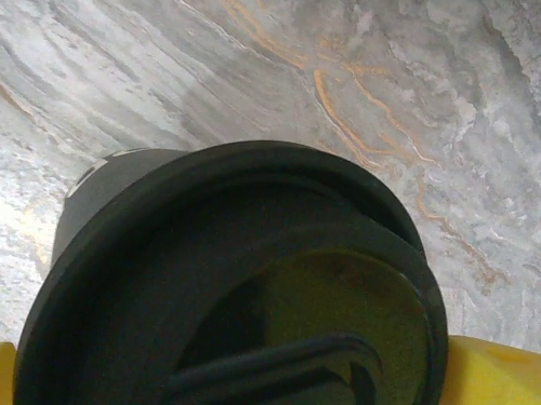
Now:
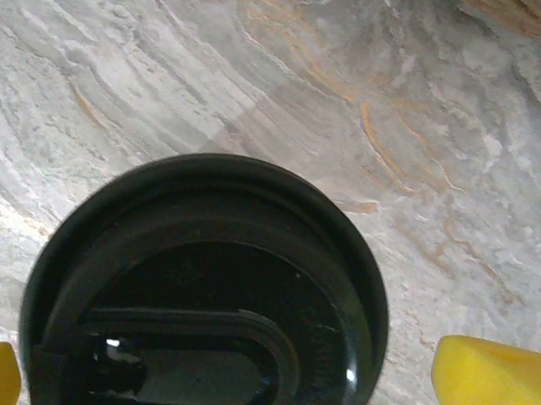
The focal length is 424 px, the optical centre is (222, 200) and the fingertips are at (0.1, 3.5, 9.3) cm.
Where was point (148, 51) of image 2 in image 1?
[68, 24]
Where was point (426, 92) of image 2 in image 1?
[387, 53]
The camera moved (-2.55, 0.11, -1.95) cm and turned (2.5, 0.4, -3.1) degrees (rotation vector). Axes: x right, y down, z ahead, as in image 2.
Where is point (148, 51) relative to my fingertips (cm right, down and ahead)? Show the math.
Match in image 1: (68, 24)
Lens distortion: small
With the camera's turn undone = (68, 24) rotated by (-2.5, -0.4, 3.1) degrees = (76, 37)
Disparity in x = 76 - 148 = -72 px
Pixels from centre = 76 - 222 = -146 px
Depth = (focal length * move right - pixels from centre * move ahead) / disparity = (424 * (-2.55) - (-146) * (-1.95)) / (-72) = (-1081.2 - 284.7) / (-72) = -1365.9 / (-72) = 19.0 cm
Right of the camera = (x - centre x) * depth / focal length = (148 - 222) * 19.0 / 424 = -3.3 cm
Down from the camera = (y - centre y) * depth / focal length = (51 - 200) * 19.0 / 424 = -6.7 cm
From the fingertips = (right, down, depth) - fingertips = (-3.3, -6.7, 19.0) - (0.1, 3.5, 9.3) = (-3.4, -10.2, 9.7) cm
Would the fingertips close on that exact spot? no
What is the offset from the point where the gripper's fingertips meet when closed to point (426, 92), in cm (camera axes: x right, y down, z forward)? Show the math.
Match in image 1: (387, 53)
Lens distortion: small
With the camera's turn undone = (387, 53) rotated by (-2.5, -0.4, 3.1) degrees = (388, 83)
Disparity in x = 388 - 426 = -38 px
Pixels from centre = 388 - 222 = 166 px
Depth = (focal length * move right - pixels from centre * move ahead) / disparity = (424 * (-2.55) - 166 * (-1.95)) / (-38) = (-1081.2 - (-323.7)) / (-38) = -757.5 / (-38) = 19.9 cm
Right of the camera = (x - centre x) * depth / focal length = (426 - 222) * 19.9 / 424 = 9.6 cm
Down from the camera = (y - centre y) * depth / focal length = (92 - 200) * 19.9 / 424 = -5.1 cm
From the fingertips = (right, down, depth) - fingertips = (9.6, -5.1, 19.9) - (0.1, 3.5, 9.3) = (9.5, -8.6, 10.6) cm
Would the fingertips close on that exact spot? no
